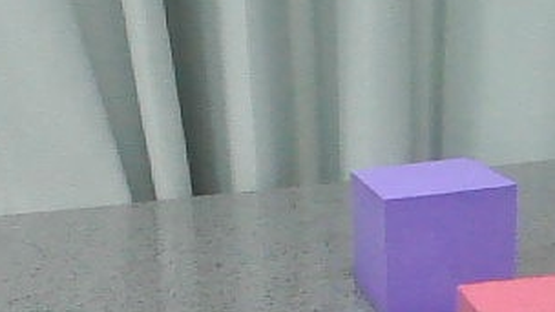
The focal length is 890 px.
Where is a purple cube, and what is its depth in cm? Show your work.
Position in the image: (433, 219)
Edges: (355, 244), (515, 236)
Apparent size = √((515 − 355)² + (244 − 236)²) = 160 px
Actual size ≈ 7.6 cm
Distance from the camera = focal length × actual size ÷ apparent size = 890 × 7.6 ÷ 160 = 42.3 cm
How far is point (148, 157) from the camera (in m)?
0.664
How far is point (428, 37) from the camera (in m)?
0.670
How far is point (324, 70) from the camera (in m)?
0.662
